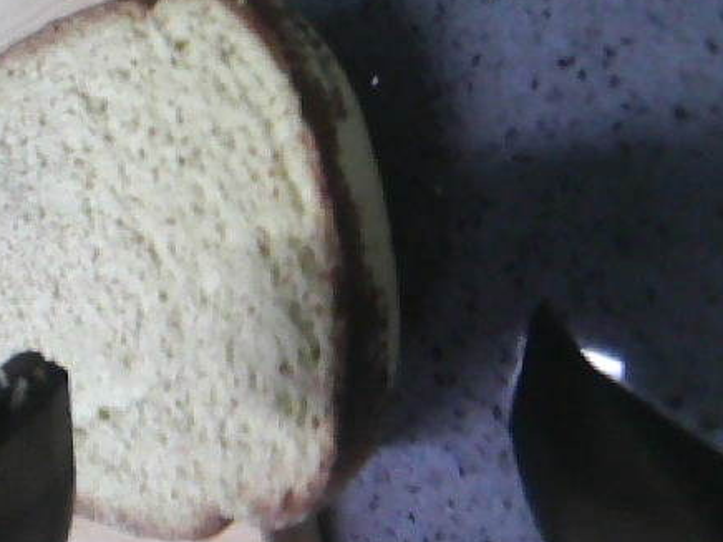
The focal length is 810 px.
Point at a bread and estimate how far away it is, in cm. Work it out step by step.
Position in the image: (155, 193)
Endpoints: (117, 0), (217, 531)
Apparent size = sqrt((217 - 117)^2 + (531 - 0)^2) = 540 px
True size ≈ 10.8 cm
Distance = focal length * true size / apparent size = 810 * 10.8 / 540 = 16.2 cm
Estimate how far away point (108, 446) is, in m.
0.181
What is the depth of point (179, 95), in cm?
15.7
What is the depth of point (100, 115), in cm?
17.5
